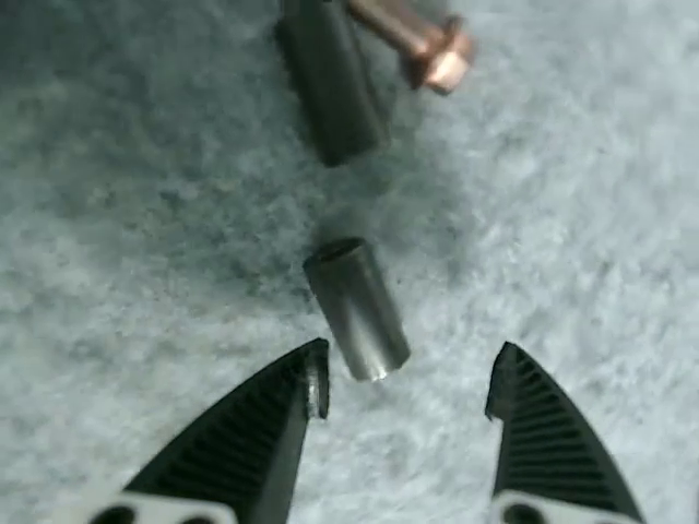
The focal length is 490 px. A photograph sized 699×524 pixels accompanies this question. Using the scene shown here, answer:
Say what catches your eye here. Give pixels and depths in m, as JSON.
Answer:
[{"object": "single sleeve", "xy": [358, 308], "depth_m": 0.126}]

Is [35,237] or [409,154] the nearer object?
[35,237]

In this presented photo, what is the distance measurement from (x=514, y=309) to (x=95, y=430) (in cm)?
12.2

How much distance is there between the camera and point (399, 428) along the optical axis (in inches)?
5.89

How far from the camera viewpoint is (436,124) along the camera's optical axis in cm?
13.9

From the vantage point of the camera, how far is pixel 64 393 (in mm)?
124

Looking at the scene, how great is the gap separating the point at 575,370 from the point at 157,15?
6.23 inches

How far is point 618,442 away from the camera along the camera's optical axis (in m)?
0.173

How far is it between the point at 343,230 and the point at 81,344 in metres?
0.072

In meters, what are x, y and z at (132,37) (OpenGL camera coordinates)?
(-0.054, 0.053, -0.116)

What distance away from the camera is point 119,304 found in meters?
0.124

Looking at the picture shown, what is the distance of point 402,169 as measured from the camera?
0.138 metres

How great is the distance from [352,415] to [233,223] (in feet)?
0.214

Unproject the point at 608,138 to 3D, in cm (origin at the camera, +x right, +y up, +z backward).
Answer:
(7.6, 3.9, -15.3)

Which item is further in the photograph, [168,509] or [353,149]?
[353,149]

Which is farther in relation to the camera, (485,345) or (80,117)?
(485,345)

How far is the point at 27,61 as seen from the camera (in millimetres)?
112

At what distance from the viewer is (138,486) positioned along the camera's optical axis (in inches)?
3.04
